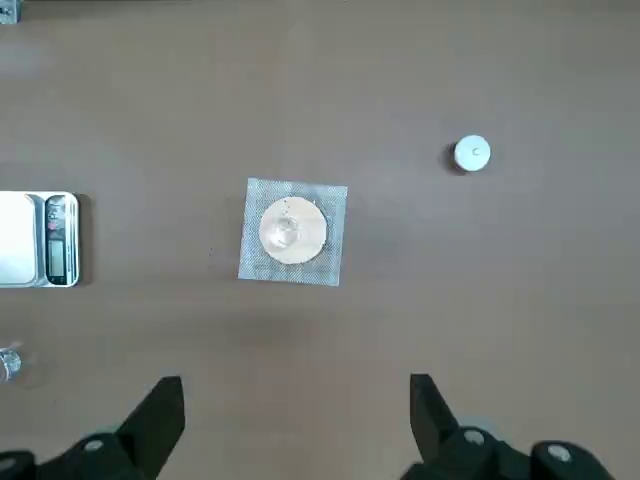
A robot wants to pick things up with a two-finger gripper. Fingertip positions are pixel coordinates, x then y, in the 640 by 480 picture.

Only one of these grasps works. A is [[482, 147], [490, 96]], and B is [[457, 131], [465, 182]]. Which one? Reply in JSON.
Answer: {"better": "B", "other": "finger_hits_object"}

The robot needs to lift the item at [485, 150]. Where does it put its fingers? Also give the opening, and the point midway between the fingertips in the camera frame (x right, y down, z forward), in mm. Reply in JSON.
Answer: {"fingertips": [[456, 134], [478, 176]], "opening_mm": 70, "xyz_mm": [221, -130, 583]}

